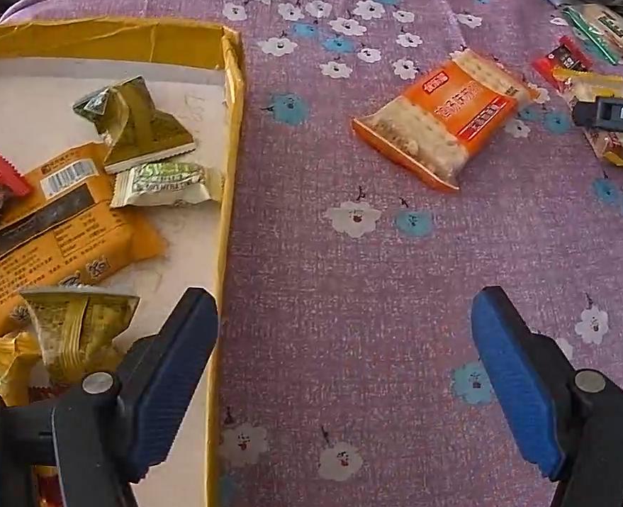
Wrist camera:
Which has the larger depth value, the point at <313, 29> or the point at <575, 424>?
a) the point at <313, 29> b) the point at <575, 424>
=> a)
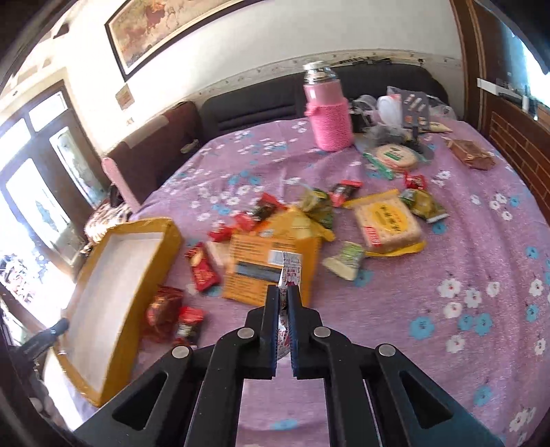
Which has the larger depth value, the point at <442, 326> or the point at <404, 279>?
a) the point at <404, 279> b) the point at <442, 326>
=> a)
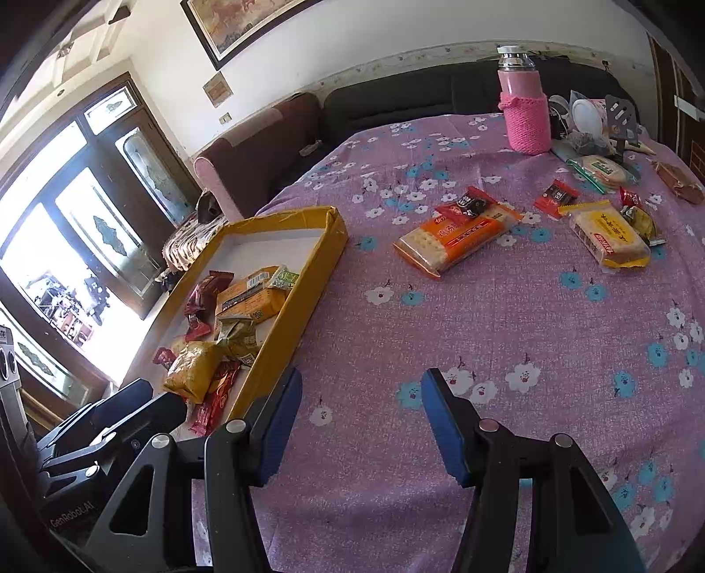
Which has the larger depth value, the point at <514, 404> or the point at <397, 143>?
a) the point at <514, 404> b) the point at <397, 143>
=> b)
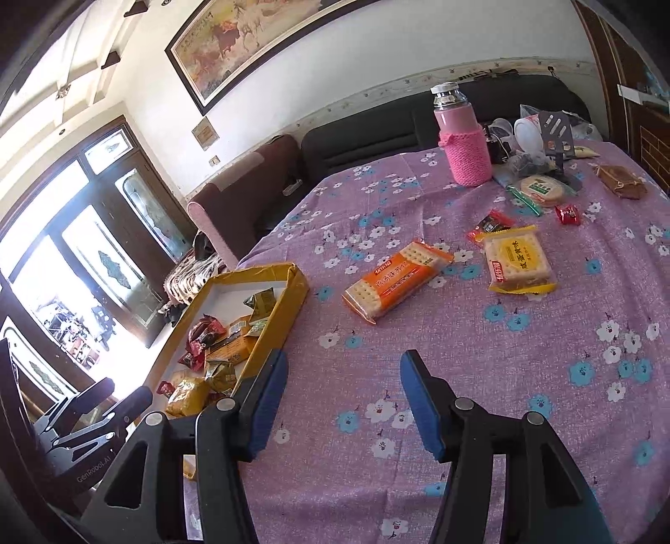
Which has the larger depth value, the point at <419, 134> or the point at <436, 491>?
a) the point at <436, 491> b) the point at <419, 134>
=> b)
